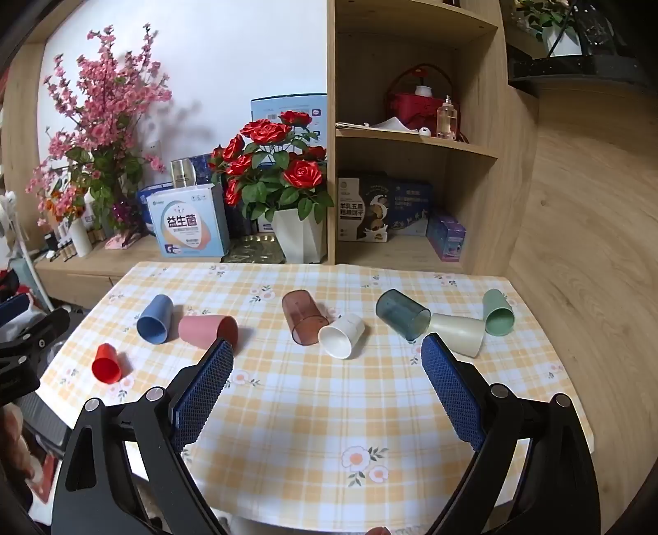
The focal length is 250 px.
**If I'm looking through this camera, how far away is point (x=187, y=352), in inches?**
Depth: 16.7 inches.

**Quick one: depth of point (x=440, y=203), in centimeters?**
That's 87.8 centimeters.

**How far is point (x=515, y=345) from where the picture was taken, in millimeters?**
The depth is 417 millimeters.

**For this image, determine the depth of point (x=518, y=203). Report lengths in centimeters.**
Looks like 52.4 centimeters.

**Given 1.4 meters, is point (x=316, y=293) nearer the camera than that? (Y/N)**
Y

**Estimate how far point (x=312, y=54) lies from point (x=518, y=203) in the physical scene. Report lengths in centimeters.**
81.8 centimeters

